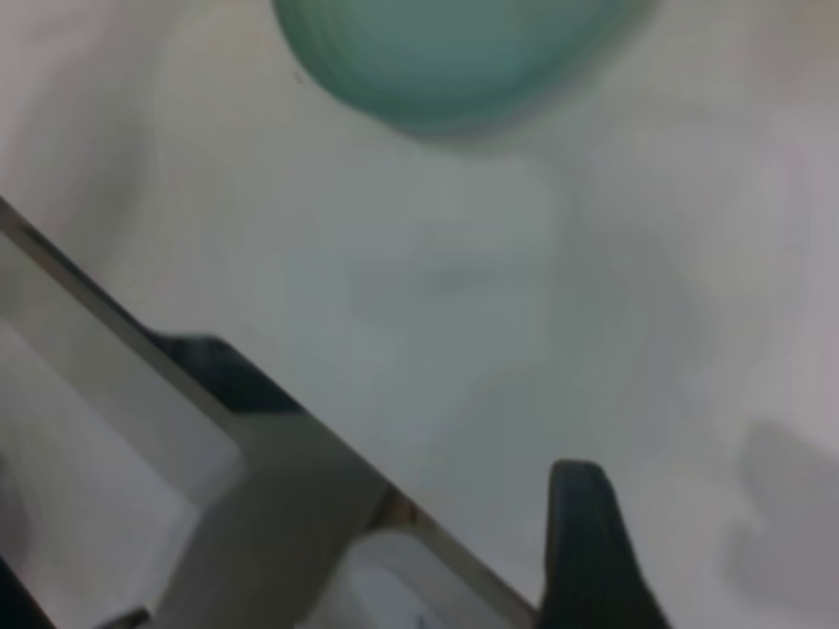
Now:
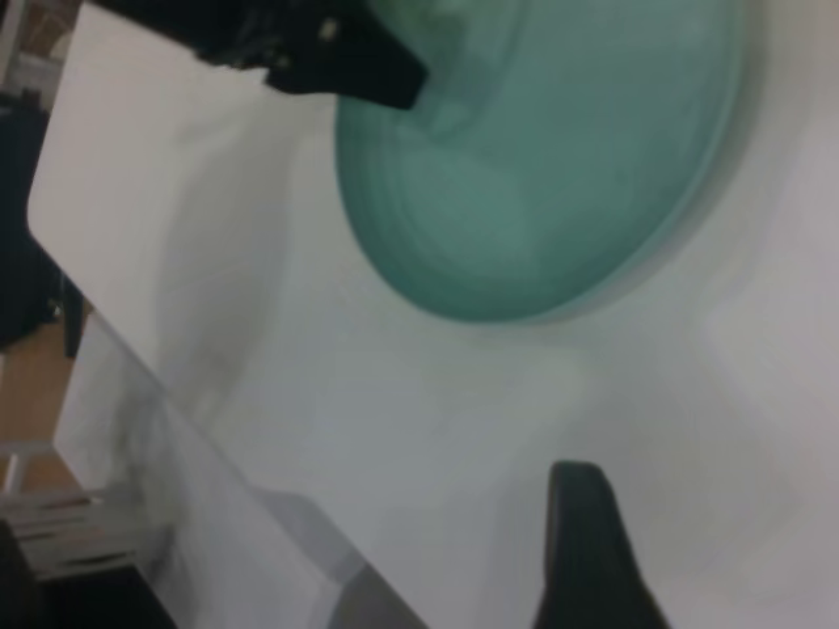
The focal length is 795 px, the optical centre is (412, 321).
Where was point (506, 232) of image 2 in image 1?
[456, 54]
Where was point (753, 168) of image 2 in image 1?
out of view
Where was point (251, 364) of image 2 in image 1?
[156, 203]
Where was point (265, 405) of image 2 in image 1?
[172, 244]
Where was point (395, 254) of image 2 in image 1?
[336, 76]
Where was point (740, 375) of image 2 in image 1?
[680, 176]
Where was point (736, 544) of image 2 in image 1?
[666, 330]
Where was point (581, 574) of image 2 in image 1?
on the gripper
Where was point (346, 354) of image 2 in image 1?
[271, 186]
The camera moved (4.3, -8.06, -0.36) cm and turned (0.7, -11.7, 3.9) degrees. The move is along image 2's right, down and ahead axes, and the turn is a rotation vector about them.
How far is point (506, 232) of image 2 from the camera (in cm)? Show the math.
In image 1: (456, 54)
Lens distortion: small
With the camera's turn undone = (456, 54) rotated by (-0.7, 11.7, -3.9) degrees = (604, 49)
Shift in y = 49 - 232 = -183 px
Pixels from centre = 49 - 321 = -272 px
Depth = (focal length * move down - pixels from centre * move ahead) / shift = (795 * (-8.06) - (-272) * (-0.36)) / (-183) = (-6407.7 - 97.92) / (-183) = -6505.62 / (-183) = 35.5 cm
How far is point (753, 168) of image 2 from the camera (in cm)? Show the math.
In image 1: out of view, so can't triangulate
Depth ~ 28.9 cm
